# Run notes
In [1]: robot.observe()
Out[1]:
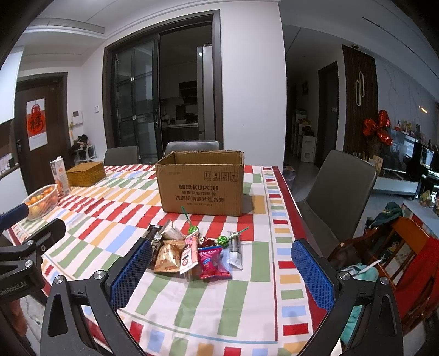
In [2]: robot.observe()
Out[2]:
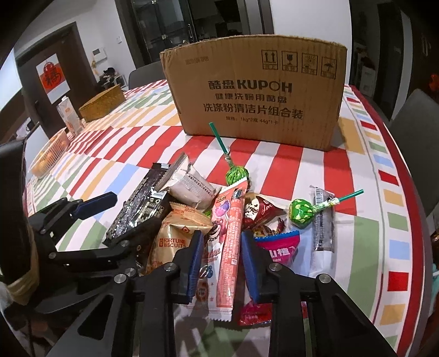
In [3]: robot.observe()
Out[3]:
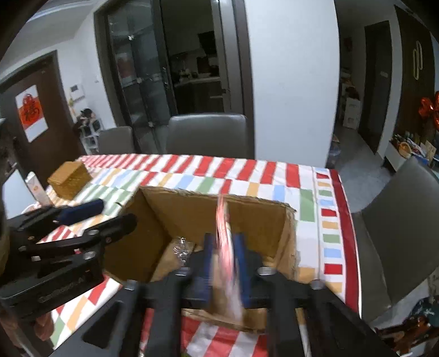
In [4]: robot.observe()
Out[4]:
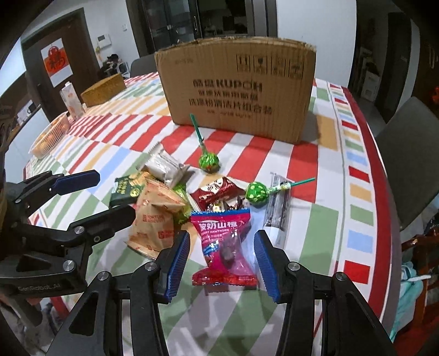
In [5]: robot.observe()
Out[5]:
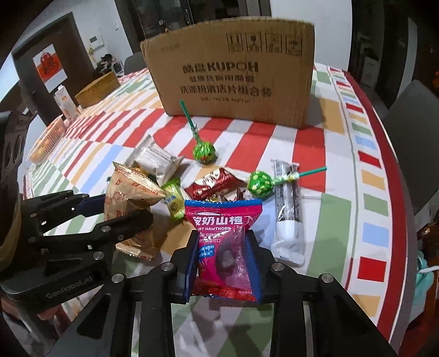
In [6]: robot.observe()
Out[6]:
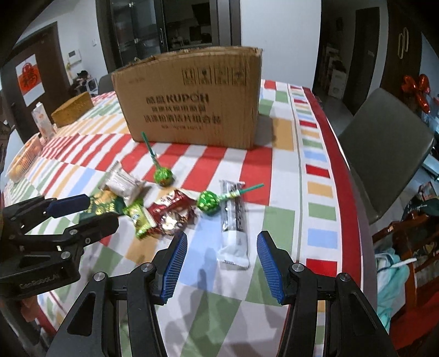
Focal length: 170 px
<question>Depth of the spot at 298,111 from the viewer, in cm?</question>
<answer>About 35.4 cm</answer>
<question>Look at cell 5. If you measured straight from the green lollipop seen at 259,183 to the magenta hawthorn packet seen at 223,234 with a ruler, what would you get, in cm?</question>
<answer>About 6.4 cm</answer>
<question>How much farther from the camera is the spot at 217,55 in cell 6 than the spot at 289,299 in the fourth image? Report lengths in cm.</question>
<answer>8.5 cm</answer>
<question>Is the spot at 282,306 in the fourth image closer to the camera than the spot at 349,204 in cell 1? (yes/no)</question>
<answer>Yes</answer>
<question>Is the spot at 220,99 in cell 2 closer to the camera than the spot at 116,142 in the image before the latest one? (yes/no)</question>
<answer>Yes</answer>
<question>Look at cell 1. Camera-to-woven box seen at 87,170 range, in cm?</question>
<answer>About 65.5 cm</answer>
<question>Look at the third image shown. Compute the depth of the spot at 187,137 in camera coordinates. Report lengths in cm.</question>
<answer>About 71.3 cm</answer>
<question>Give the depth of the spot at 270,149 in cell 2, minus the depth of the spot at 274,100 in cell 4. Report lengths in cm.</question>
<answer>2.9 cm</answer>
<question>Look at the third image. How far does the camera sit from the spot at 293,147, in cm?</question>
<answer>About 123.9 cm</answer>
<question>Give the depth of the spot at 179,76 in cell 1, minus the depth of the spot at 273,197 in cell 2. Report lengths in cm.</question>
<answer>298.1 cm</answer>
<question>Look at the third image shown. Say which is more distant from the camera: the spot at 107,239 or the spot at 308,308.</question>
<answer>The spot at 107,239</answer>
